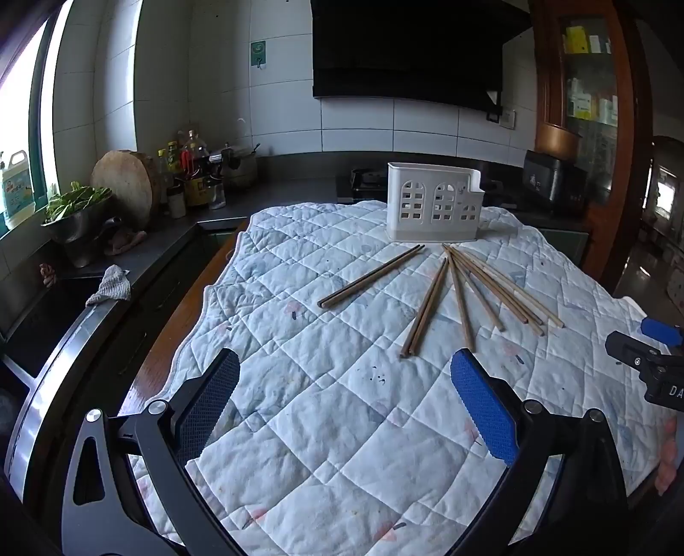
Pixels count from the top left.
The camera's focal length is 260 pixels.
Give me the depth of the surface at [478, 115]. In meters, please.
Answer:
1.013 m.
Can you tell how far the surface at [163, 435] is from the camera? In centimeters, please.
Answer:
5.1 cm.
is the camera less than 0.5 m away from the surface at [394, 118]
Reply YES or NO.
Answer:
NO.
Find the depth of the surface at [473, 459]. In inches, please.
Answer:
6.2 in.
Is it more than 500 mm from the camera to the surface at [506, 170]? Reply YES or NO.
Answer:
YES.
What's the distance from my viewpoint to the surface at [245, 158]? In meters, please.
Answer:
0.938 m.
